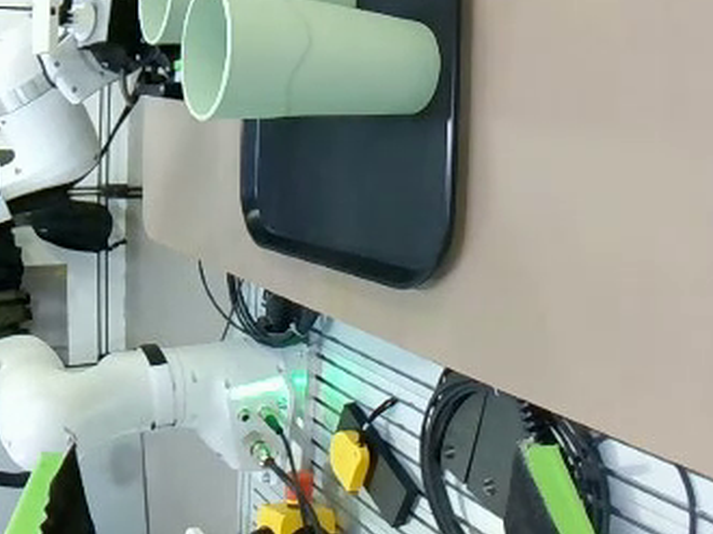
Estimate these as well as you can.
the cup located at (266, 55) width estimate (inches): 2.9
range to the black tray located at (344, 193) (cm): 63.8
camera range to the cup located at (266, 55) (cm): 44.8
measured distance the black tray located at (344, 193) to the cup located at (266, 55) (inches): 8.3
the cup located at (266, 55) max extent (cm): 17.0
